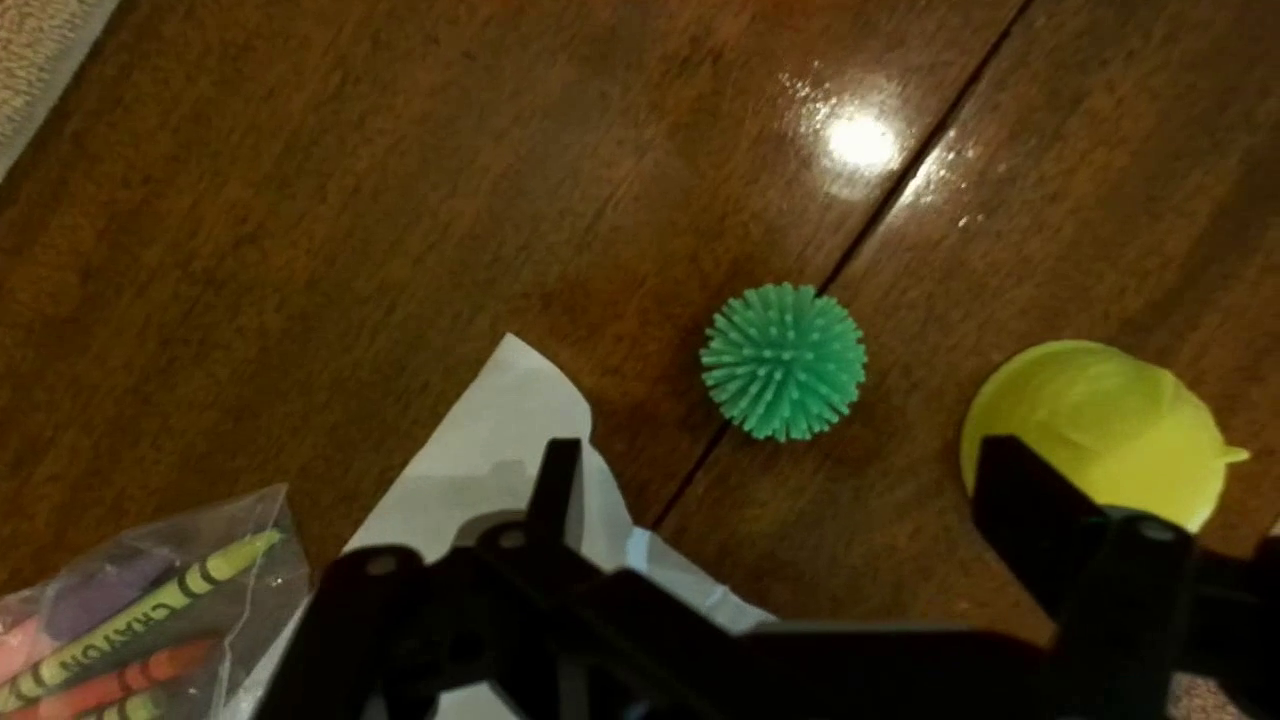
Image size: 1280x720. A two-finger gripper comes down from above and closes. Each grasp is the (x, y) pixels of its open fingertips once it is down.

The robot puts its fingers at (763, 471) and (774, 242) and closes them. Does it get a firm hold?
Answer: Yes

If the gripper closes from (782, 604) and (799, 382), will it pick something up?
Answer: No

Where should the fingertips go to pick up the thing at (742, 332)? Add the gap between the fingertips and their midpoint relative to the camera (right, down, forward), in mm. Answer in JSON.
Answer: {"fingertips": [[732, 463], [810, 247]], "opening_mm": 58, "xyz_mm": [32, -2, 185]}

